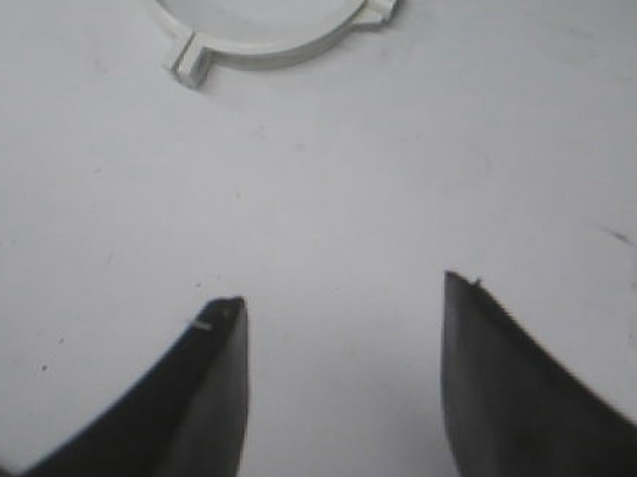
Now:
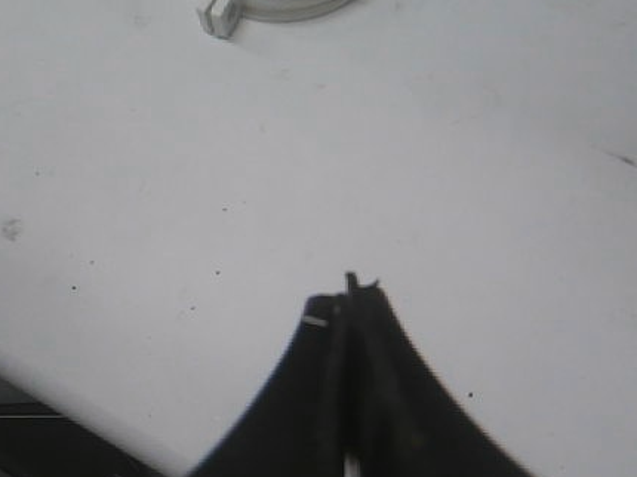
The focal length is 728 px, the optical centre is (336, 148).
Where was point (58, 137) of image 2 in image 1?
[15, 203]
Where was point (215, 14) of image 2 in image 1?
[183, 71]
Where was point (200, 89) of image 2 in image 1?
[168, 149]
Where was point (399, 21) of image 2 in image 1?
[385, 71]
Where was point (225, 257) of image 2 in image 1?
hidden
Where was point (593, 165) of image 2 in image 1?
[584, 244]
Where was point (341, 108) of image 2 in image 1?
[320, 174]
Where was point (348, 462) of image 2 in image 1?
on the gripper
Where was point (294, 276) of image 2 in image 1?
[268, 364]
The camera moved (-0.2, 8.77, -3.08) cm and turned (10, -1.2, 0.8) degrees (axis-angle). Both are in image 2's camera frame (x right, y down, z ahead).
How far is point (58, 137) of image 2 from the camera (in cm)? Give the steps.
Same point in image 1: (15, 203)
Lens distortion: small
With the camera's turn undone = (15, 203) rotated by (-10, 1.2, -0.8) degrees = (26, 337)
Shift in y = 337 - 137 = 200 px
Pixels from centre = 337 - 148 = 189 px
Depth = (focal length * move down - pixels from centre * move ahead) / shift = (728 * 8.77 - 189 * (-3.08)) / 200 = (6384.56 - (-582.12)) / 200 = 6966.68 / 200 = 34.8 cm
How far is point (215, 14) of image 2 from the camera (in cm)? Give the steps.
Same point in image 1: (183, 71)
Lens distortion: small
With the camera's turn undone = (183, 71) rotated by (-10, 1.2, -0.8) degrees = (199, 201)
Shift in y = 201 - 14 = 187 px
Pixels from centre = 201 - 148 = 53 px
Depth = (focal length * move down - pixels from centre * move ahead) / shift = (728 * 8.77 - 53 * (-3.08)) / 187 = (6384.56 - (-163.24)) / 187 = 6547.8 / 187 = 35.0 cm
